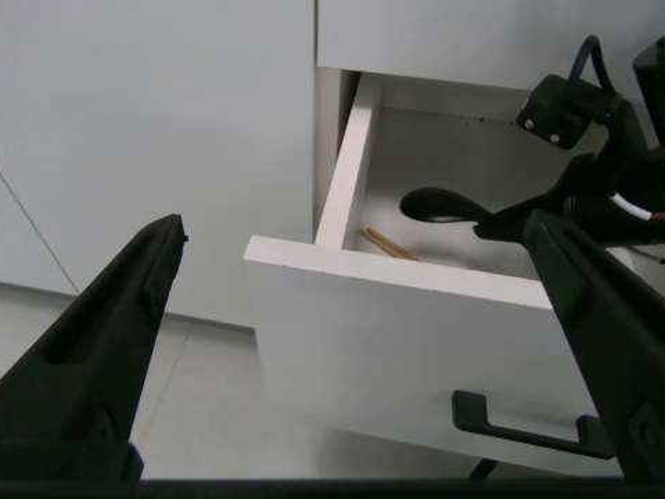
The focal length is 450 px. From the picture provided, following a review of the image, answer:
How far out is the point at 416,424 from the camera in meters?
0.32

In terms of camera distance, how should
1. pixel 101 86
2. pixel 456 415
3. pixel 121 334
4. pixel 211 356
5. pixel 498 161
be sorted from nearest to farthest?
pixel 121 334 < pixel 456 415 < pixel 101 86 < pixel 498 161 < pixel 211 356

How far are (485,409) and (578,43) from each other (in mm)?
242

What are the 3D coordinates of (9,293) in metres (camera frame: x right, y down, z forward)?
(-0.581, 0.079, 0.793)

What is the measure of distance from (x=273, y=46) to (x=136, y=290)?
28.6cm

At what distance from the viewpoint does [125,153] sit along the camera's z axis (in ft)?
1.42

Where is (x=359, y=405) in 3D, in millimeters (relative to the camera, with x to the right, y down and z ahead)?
(19, 108, 312)

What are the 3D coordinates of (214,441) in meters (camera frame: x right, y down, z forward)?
(-0.171, 0.278, 0.643)

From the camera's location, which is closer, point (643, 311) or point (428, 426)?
point (643, 311)

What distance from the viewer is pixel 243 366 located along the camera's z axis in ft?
2.34

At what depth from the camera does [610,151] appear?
0.29 metres

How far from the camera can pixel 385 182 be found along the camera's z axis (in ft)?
1.64

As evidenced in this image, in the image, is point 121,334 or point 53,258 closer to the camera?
point 121,334

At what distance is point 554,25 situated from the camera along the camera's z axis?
0.29 meters

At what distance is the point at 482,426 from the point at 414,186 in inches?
11.41

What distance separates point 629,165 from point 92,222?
52.5 cm

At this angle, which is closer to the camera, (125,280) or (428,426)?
(125,280)

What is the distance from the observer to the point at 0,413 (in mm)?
68

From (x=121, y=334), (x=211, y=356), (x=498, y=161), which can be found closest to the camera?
(x=121, y=334)

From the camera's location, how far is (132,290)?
95mm

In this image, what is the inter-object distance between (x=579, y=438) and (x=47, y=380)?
293 millimetres

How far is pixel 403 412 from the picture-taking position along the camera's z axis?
1.009 ft

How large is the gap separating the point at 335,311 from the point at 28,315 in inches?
29.61
